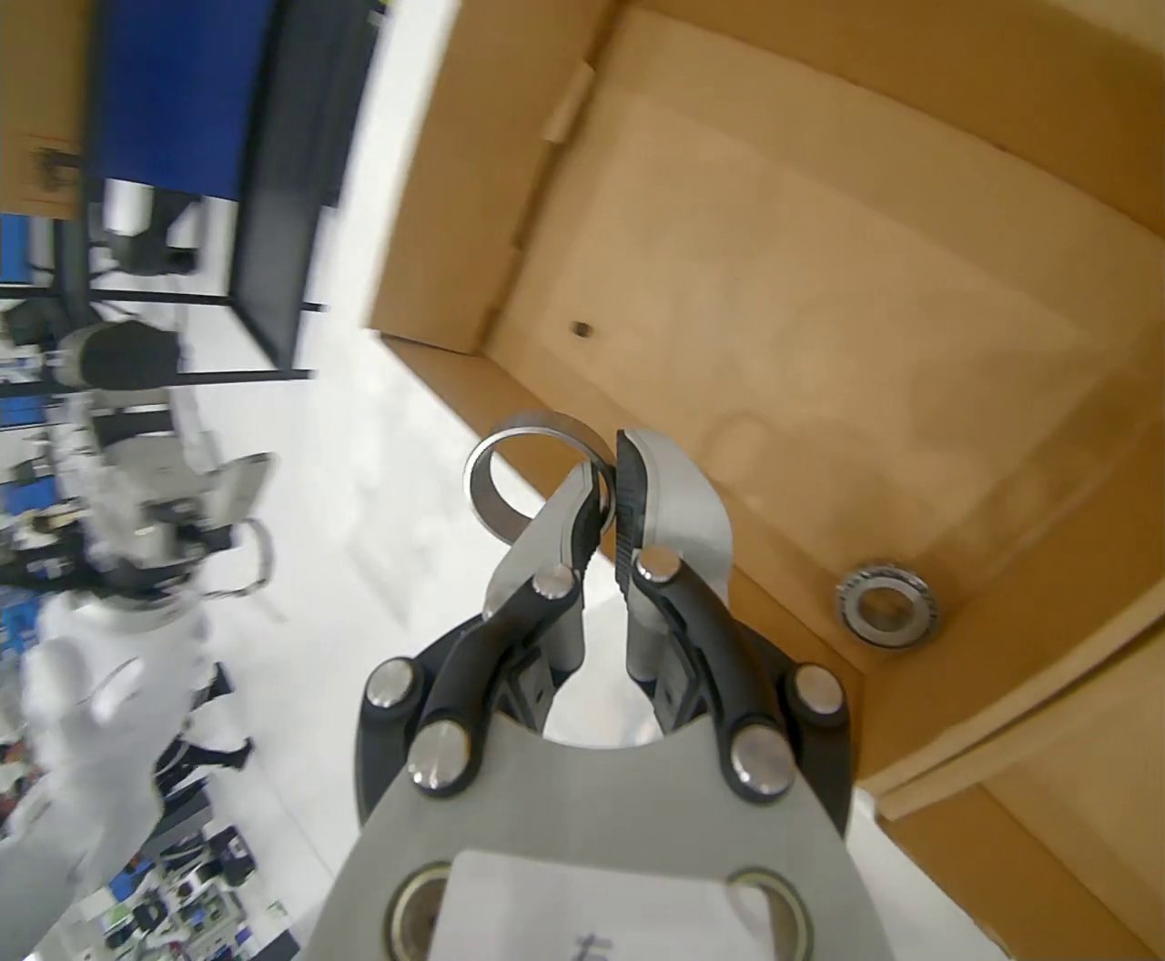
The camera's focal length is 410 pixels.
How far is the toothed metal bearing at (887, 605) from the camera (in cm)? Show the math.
Physical size ≈ 3.7 cm
Endpoints: (887, 565), (887, 649)
Apparent size = 649 - 565 = 84 px
Distance = focal length × physical size / apparent size = 410 × 3.7 / 84 = 18.1 cm
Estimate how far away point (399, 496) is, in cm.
36.6
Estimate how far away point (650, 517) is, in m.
0.10
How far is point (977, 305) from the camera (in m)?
0.15
